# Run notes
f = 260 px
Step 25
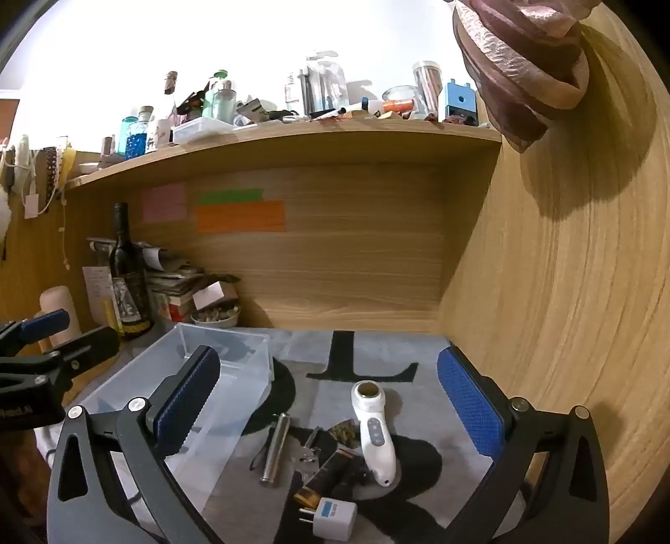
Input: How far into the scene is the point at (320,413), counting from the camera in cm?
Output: 29.9 cm
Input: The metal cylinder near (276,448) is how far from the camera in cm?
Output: 22.8 cm
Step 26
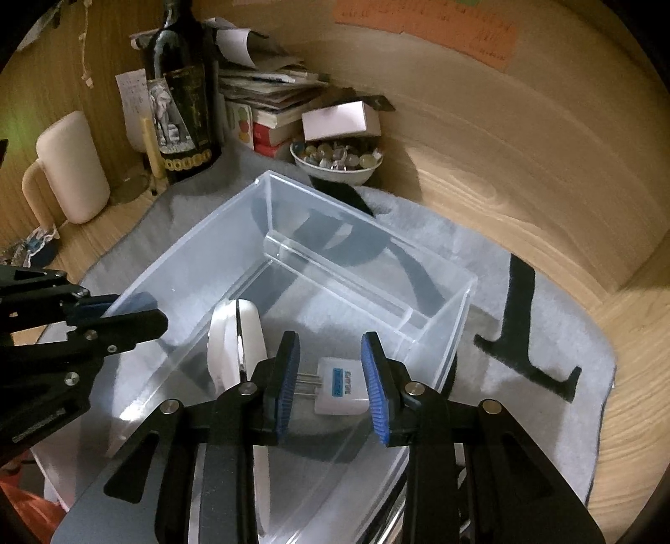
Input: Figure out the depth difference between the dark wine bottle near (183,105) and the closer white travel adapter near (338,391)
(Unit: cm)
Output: 4.6 cm
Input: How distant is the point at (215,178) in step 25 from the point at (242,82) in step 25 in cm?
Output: 23.8 cm
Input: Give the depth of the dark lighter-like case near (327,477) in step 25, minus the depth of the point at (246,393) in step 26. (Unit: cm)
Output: 11.4 cm
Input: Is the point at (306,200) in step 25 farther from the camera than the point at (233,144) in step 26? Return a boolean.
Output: true
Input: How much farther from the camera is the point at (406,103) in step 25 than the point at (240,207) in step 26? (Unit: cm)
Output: 9.5 cm
